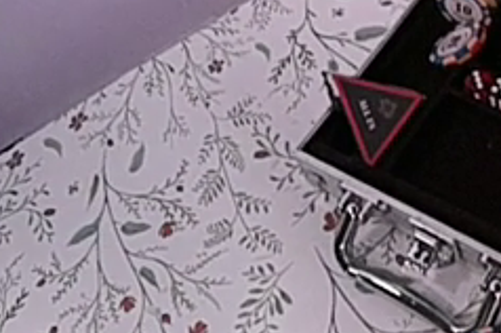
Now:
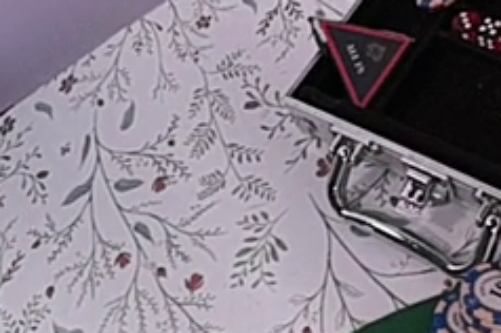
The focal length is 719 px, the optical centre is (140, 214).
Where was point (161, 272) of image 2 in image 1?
[165, 319]
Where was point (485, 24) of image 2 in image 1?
[497, 84]
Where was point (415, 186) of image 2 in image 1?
[421, 248]
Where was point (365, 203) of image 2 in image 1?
[370, 260]
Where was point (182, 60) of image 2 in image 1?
[193, 104]
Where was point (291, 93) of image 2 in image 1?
[302, 147]
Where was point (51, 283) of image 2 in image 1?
[55, 323]
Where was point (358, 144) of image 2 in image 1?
[367, 202]
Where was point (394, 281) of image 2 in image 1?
out of view
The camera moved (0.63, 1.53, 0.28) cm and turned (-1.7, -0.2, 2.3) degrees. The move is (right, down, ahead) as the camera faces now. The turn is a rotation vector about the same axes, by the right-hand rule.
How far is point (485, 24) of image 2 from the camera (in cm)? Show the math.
Same point in image 1: (497, 84)
Lens distortion: too large to triangulate
Depth by eye ≈ 37.6 cm
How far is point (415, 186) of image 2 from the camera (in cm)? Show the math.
Same point in image 1: (421, 248)
Lens distortion: too large to triangulate
Depth by eye ≈ 36.7 cm
